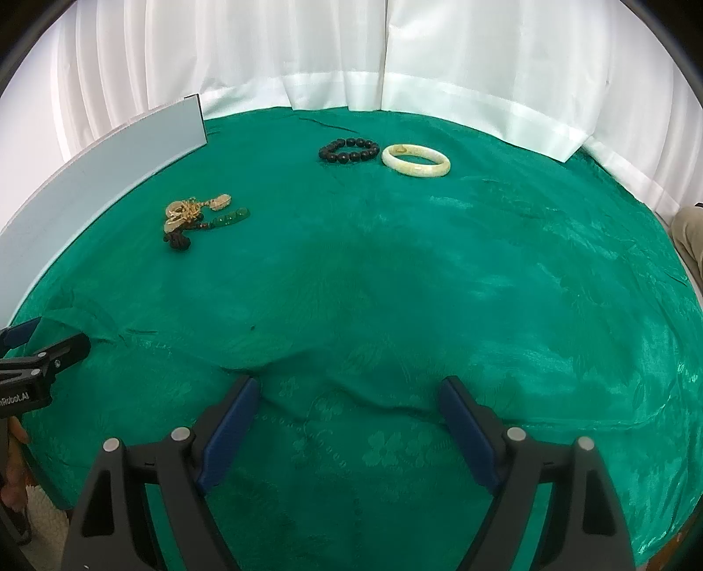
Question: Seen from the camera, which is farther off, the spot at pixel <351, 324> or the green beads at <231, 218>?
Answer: the green beads at <231, 218>

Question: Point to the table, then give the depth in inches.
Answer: <527, 285>, 6.0 in

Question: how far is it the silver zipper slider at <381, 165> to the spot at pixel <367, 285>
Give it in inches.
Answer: The camera can't see the silver zipper slider from here.

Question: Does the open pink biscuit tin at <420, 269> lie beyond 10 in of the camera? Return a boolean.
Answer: I don't see an open pink biscuit tin.

